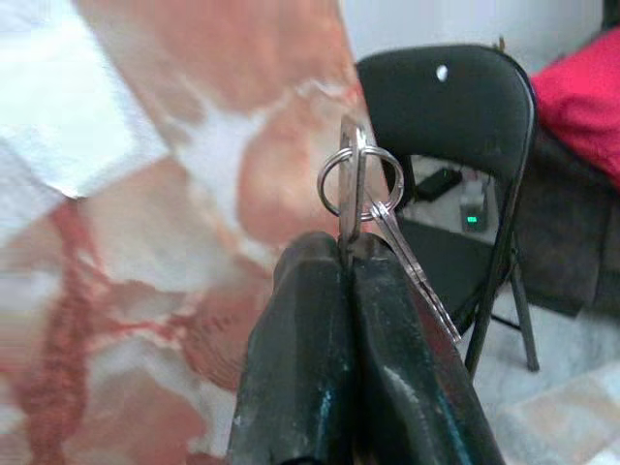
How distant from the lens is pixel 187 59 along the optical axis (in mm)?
129

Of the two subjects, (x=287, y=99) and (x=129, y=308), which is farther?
(x=287, y=99)

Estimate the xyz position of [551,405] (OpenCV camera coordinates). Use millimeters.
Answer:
(559, 409, 880)

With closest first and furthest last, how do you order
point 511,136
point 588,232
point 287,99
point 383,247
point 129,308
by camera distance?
point 383,247
point 129,308
point 287,99
point 511,136
point 588,232

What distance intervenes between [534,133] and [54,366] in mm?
589

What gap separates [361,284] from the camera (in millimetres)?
67

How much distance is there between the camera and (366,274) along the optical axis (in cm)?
6.9

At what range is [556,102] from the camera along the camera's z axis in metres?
0.622

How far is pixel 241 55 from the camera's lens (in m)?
0.144

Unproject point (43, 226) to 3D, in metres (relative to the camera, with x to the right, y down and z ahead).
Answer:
(-0.074, 0.000, 0.106)

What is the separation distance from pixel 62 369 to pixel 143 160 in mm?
68

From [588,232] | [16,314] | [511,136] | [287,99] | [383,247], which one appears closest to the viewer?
[383,247]

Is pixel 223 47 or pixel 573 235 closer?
pixel 223 47

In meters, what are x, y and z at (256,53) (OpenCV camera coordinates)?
(-0.020, -0.067, 0.148)

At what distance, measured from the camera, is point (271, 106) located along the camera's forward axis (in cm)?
15.8

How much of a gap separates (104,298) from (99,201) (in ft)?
0.101

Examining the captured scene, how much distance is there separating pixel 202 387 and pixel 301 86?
13.1 centimetres

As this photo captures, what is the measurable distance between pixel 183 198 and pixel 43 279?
0.048 metres

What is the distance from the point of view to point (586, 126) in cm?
60.6

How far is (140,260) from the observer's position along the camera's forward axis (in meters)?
0.128

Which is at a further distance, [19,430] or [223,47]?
[223,47]

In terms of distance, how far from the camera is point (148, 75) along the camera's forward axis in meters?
0.121

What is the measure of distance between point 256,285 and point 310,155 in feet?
0.209
